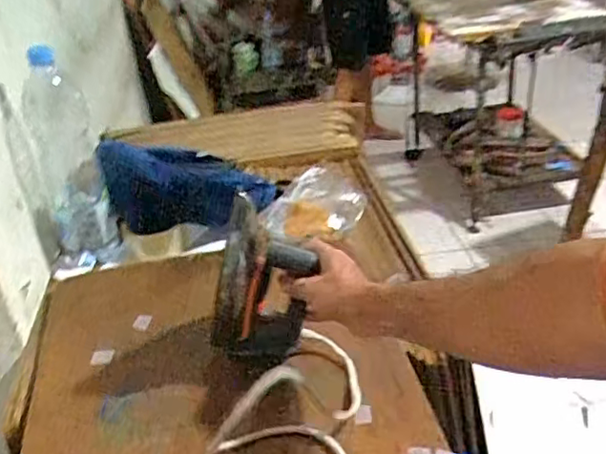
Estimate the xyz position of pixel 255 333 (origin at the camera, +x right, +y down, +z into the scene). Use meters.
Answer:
(-0.058, 0.130, 0.756)

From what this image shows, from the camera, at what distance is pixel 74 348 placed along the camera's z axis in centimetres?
80.0

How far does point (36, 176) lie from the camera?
3.097 feet

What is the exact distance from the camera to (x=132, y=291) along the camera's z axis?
2.875ft

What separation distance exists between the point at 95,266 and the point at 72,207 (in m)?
0.101

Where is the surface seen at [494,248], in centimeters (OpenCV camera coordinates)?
(75.2, 8.4, 244.5)

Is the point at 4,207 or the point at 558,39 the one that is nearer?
the point at 4,207

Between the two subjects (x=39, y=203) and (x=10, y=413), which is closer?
(x=10, y=413)

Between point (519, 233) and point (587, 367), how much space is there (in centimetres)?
222.9

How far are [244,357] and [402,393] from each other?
0.194 metres

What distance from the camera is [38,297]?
90.3cm

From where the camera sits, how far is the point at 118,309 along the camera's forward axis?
855 mm

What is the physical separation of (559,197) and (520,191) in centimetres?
20.6

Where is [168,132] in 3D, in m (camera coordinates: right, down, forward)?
(-0.337, -0.238, 1.541)

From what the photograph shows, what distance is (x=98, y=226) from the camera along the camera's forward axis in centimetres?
97.5

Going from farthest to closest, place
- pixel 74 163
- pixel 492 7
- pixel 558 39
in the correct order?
pixel 492 7
pixel 558 39
pixel 74 163

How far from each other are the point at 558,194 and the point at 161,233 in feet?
6.785

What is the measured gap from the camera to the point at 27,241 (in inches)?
35.78

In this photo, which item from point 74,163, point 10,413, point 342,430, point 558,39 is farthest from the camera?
point 558,39

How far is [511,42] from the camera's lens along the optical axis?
7.138ft

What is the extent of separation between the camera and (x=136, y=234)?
3.273 ft

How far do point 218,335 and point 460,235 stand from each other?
1.989m

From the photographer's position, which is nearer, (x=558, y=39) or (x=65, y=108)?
(x=65, y=108)
